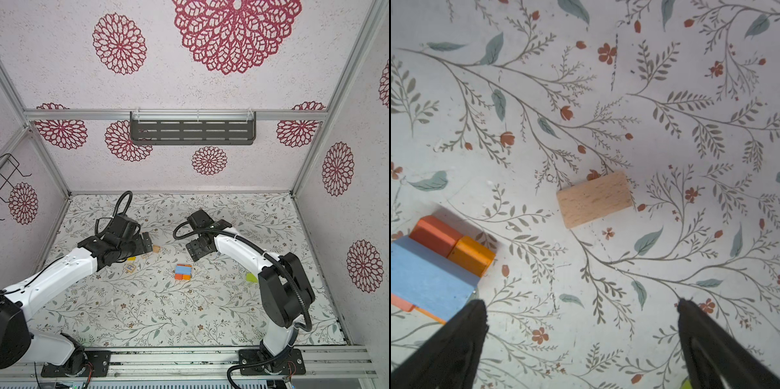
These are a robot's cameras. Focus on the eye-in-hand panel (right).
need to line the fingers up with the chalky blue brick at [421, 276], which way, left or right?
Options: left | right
left
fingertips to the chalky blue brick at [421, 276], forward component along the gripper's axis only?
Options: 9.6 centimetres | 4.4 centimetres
4.4 centimetres
